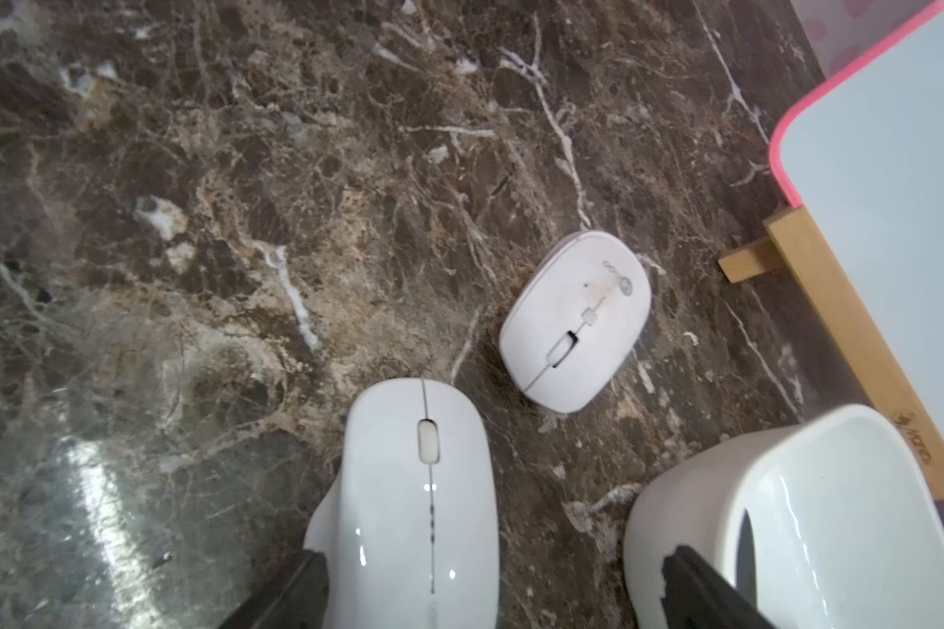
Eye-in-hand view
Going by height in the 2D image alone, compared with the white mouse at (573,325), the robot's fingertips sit lower.
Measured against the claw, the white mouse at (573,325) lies right.
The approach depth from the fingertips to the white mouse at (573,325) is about 0.107 metres.
